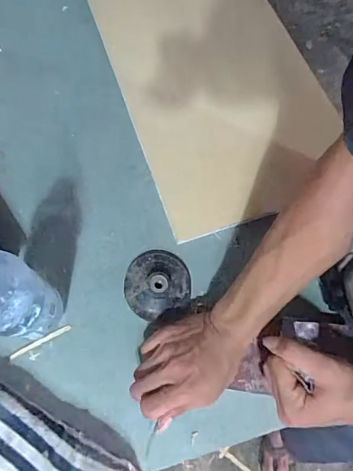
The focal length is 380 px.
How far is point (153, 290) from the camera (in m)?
0.465
